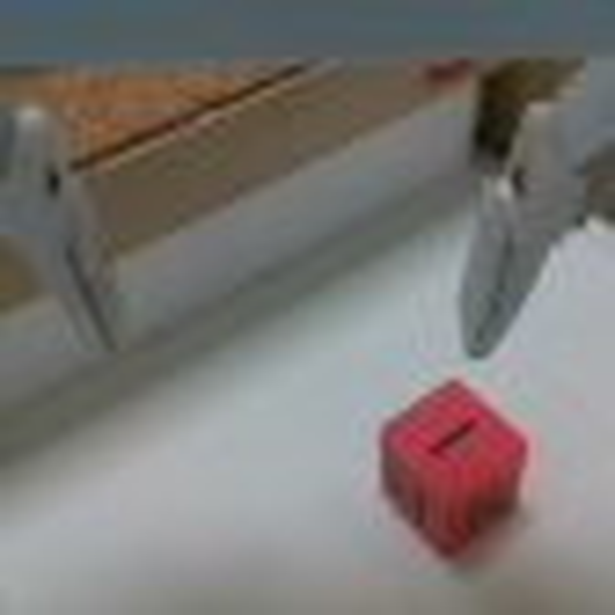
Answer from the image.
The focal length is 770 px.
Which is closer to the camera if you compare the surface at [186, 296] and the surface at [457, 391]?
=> the surface at [457, 391]
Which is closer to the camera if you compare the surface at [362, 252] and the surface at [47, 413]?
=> the surface at [47, 413]
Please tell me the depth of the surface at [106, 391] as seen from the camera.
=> 30.7 centimetres
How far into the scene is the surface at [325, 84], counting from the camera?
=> 26.8 centimetres
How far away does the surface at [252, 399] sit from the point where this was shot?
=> 30.1 centimetres
